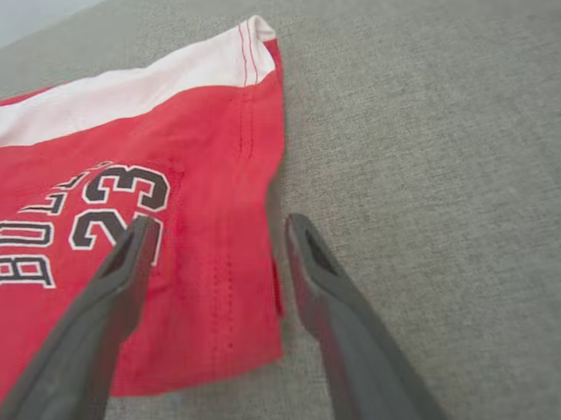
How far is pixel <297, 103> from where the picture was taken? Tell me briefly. Estimated at 169 mm.
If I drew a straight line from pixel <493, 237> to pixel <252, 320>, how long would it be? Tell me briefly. Around 80 mm, point to point.
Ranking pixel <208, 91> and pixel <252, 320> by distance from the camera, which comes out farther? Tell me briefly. Probably pixel <208, 91>.
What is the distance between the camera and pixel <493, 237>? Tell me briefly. The depth is 121 mm.
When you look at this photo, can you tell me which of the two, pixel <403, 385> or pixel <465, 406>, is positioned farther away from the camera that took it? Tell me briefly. Pixel <465, 406>, I'd say.
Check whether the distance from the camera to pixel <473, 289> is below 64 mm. no
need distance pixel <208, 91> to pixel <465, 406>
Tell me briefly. ~153 mm
